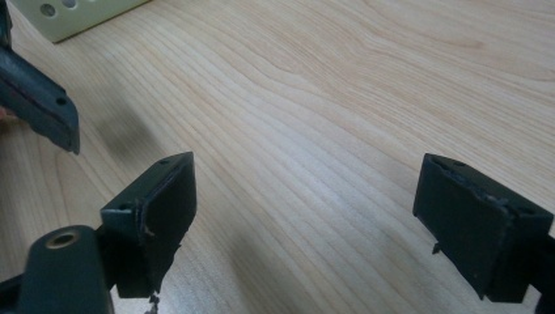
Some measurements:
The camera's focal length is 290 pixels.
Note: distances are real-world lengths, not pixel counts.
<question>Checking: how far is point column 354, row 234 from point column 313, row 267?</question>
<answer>~0.021 meters</answer>
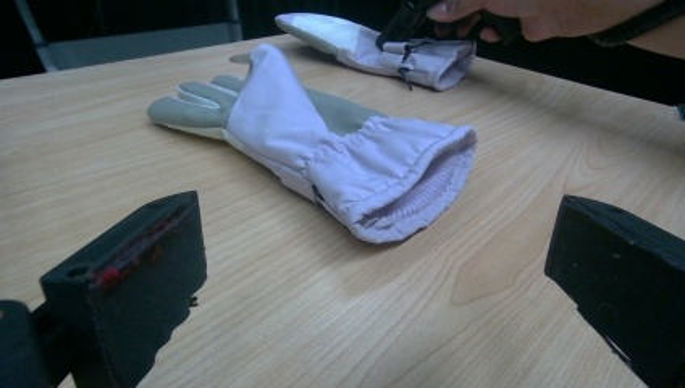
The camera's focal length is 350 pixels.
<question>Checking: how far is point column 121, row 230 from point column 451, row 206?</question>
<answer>~0.182 meters</answer>
